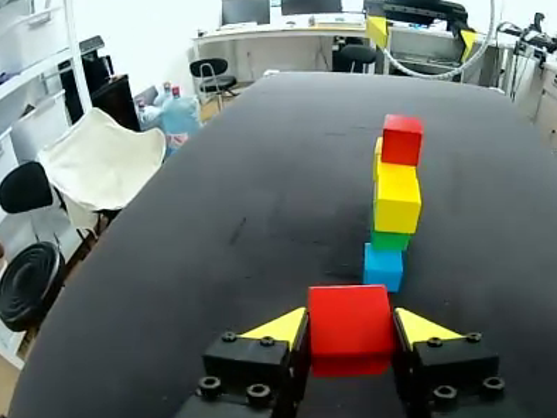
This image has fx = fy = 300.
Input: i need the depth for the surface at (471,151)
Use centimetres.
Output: ~38.7cm.
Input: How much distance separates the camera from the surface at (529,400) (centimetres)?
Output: ~12.6cm.
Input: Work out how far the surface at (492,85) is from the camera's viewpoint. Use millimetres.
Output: ~2205mm.
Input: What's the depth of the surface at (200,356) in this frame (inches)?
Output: ~8.4in.
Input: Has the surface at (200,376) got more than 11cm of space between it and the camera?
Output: Yes.
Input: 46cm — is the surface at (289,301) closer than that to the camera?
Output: Yes.
